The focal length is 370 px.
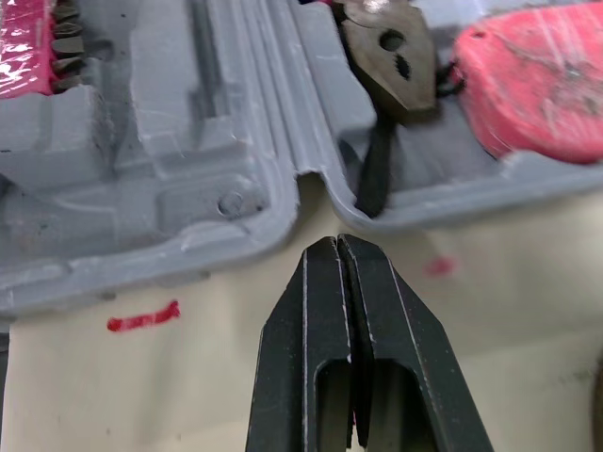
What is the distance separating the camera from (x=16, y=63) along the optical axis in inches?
4.48

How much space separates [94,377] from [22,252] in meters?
0.040

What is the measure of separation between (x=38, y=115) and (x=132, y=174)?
0.032 m

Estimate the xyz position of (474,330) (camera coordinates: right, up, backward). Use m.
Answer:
(0.048, -0.029, -0.100)

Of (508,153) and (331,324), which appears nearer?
(331,324)

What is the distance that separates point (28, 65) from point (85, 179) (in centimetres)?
4.2

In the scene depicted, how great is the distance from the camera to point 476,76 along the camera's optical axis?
4.45 inches

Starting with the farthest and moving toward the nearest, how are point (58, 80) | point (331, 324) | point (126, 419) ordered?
point (58, 80)
point (126, 419)
point (331, 324)

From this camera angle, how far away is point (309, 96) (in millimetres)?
108

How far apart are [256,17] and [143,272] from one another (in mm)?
88

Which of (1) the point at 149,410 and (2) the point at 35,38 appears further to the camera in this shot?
(2) the point at 35,38

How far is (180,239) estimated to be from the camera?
0.092 m

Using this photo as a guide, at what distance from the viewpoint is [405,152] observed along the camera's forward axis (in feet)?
0.361

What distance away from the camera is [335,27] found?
121 mm

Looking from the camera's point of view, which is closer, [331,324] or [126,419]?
[331,324]

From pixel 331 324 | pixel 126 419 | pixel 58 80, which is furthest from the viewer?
pixel 58 80

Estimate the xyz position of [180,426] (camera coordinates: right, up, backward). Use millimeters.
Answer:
(-30, -51, -92)

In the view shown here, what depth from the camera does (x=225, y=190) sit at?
4.26 inches

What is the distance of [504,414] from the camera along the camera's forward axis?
93 millimetres

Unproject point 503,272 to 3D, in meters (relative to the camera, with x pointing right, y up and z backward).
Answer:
(0.058, -0.014, -0.105)

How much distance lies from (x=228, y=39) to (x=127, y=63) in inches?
1.36

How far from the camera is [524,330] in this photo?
100 millimetres

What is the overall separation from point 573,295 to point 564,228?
0.063 ft
